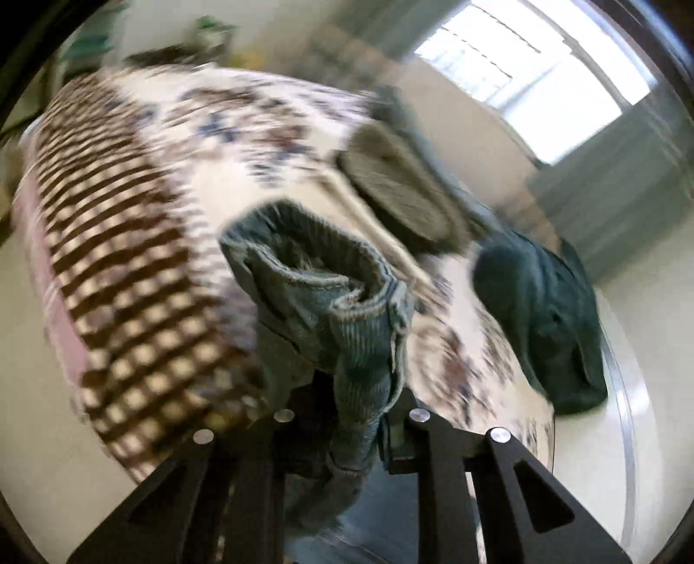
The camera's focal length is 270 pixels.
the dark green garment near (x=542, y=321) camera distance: 25.0 in.
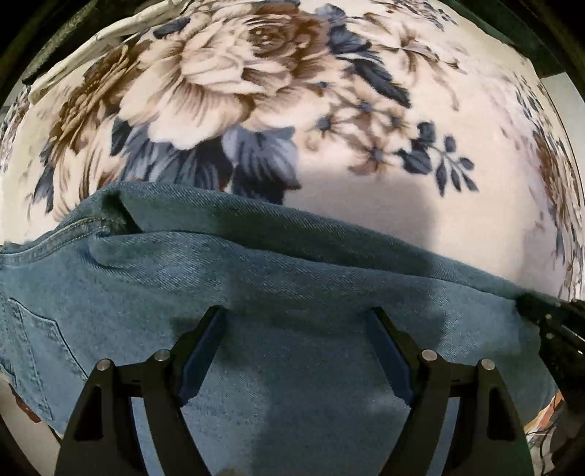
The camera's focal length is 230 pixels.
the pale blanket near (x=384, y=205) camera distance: 5.2 in.
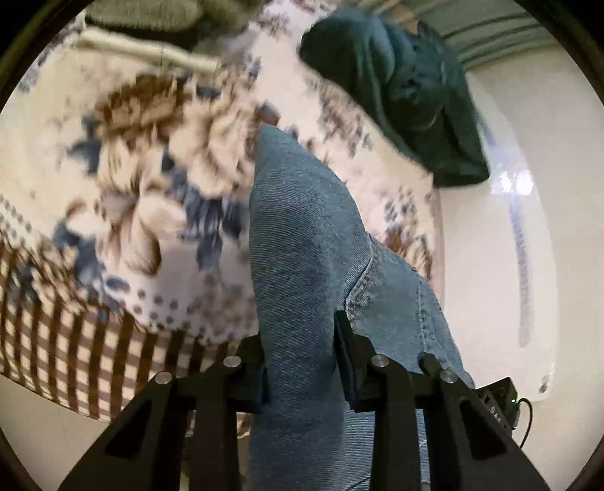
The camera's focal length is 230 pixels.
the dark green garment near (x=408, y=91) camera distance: 16.9 in.
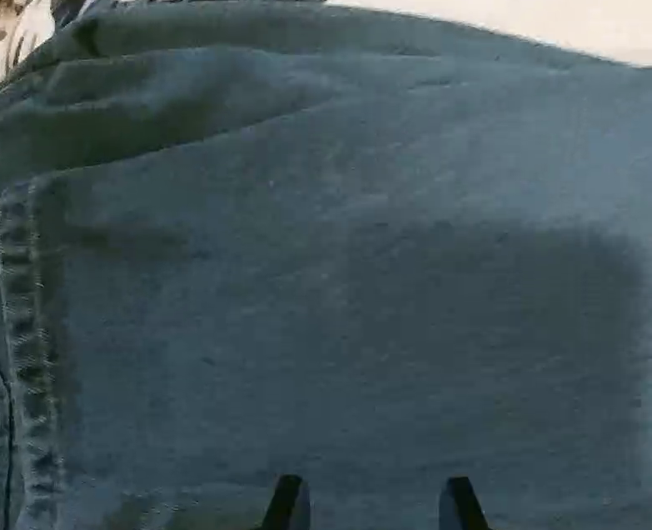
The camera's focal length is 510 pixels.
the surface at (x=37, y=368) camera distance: 7.7 in.
